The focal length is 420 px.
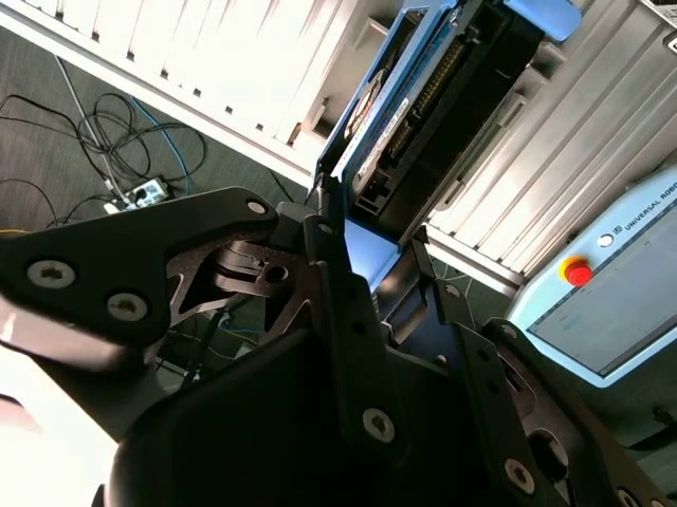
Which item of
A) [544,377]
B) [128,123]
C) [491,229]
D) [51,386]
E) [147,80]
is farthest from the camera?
[128,123]

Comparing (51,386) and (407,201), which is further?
(407,201)

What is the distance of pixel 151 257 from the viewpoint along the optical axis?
0.08 metres

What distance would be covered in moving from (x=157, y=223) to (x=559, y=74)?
19.51 inches

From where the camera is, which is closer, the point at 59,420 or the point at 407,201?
the point at 59,420

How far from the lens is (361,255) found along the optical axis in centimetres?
13.9

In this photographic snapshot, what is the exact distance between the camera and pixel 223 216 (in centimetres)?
9.9

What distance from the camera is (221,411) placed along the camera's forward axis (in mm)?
62

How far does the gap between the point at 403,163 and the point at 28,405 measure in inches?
4.34

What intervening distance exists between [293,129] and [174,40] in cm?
15.8

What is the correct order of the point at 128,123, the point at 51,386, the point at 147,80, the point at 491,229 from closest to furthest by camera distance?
the point at 51,386
the point at 147,80
the point at 491,229
the point at 128,123

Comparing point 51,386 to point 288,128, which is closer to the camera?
point 51,386

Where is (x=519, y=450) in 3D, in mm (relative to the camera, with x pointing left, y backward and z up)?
(-33, -75, -36)

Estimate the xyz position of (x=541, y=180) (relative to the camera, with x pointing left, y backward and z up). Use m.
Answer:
(-0.250, -0.509, 0.088)

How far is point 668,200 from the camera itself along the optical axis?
0.48 metres

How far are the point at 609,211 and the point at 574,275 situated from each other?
0.277ft

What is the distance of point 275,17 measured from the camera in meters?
0.44

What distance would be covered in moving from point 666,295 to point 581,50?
13.45 inches

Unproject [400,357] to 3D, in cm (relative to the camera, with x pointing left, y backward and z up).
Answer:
(-1.4, -9.1, -2.3)

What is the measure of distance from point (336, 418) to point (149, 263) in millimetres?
44

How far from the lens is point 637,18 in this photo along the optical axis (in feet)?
1.39

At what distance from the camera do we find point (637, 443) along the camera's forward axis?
1.92 m

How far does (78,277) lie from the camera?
0.07 m
